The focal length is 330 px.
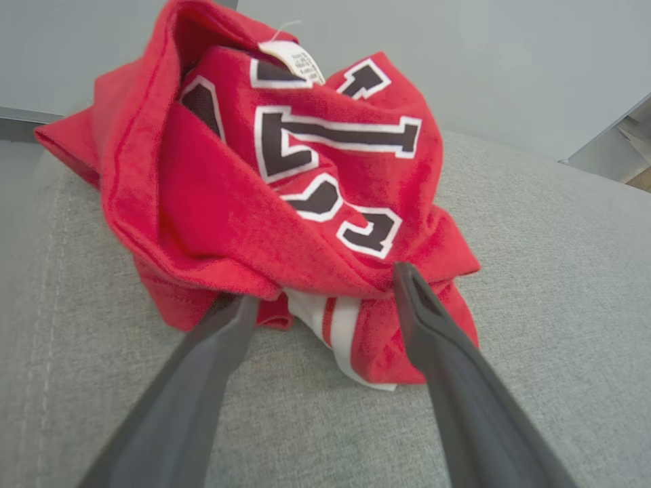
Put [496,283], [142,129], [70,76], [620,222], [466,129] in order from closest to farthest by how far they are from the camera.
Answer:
1. [142,129]
2. [496,283]
3. [620,222]
4. [70,76]
5. [466,129]

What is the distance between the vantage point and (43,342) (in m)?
0.129

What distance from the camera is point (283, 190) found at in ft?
0.333

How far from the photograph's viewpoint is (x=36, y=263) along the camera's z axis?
151mm

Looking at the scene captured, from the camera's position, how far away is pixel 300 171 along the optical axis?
4.17 inches

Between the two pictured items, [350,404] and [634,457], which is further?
[634,457]

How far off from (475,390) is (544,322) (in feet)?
0.578

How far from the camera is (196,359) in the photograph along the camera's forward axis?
73 mm

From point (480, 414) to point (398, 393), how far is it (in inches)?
3.38

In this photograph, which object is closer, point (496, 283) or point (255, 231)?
point (255, 231)

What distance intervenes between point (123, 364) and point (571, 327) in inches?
10.00

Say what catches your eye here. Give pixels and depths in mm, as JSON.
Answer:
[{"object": "seat", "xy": [593, 352], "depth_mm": 212}]

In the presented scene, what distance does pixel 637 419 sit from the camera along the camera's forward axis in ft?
0.638

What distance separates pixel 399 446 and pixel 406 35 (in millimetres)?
563

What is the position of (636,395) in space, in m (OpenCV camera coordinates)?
(0.196, 0.095, 0.207)

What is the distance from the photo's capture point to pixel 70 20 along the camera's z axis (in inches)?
14.91

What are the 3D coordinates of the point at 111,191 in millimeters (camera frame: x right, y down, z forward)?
(-52, -13, 78)

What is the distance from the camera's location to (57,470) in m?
0.105
